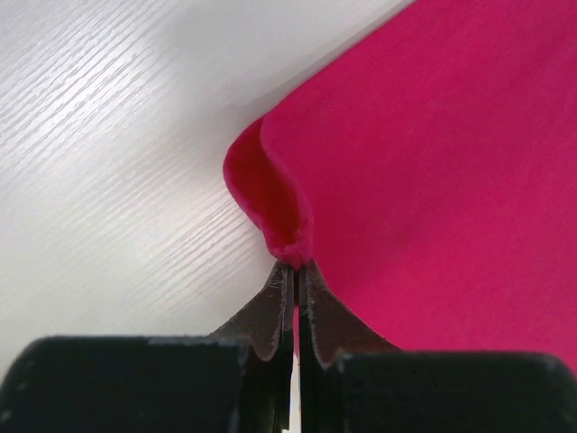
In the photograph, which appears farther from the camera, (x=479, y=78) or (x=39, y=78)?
(x=479, y=78)

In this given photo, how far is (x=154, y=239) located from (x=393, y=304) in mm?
151

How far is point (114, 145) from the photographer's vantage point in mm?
179

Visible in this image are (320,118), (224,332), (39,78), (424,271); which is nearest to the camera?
(224,332)

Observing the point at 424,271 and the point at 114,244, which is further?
the point at 424,271

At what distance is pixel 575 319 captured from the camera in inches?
11.62

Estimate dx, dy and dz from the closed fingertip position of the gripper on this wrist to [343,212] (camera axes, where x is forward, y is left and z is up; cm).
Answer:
(6.7, -2.7, 2.1)

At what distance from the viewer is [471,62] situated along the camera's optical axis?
20.1cm

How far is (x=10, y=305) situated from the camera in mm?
195

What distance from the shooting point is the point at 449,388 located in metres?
0.032

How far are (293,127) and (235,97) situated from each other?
0.031 metres

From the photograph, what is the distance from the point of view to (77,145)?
0.175 meters

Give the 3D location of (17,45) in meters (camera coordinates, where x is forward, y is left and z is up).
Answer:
(0.156, 0.107, 0.068)

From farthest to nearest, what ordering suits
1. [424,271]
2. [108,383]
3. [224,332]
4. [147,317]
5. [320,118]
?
1. [424,271]
2. [147,317]
3. [320,118]
4. [224,332]
5. [108,383]

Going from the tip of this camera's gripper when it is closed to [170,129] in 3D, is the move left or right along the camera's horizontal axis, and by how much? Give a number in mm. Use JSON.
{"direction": "left", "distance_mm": 57}

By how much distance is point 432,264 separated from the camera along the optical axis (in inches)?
9.61

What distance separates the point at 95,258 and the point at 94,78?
8.6 cm

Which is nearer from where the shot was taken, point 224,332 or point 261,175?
point 224,332

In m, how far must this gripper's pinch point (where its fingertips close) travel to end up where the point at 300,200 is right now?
0.057

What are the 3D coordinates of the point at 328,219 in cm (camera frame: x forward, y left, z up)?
(21.6, -2.2, -0.2)

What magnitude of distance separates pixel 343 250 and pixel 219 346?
0.195 metres

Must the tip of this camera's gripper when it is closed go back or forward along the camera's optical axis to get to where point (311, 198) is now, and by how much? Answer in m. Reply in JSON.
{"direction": "forward", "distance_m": 0.060}

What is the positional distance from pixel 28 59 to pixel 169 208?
84mm

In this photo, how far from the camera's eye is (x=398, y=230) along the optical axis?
22.9cm

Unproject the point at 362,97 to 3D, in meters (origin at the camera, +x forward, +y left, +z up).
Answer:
(0.196, -0.038, 0.060)

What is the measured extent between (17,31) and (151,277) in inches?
4.80

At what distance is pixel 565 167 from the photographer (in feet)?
0.794
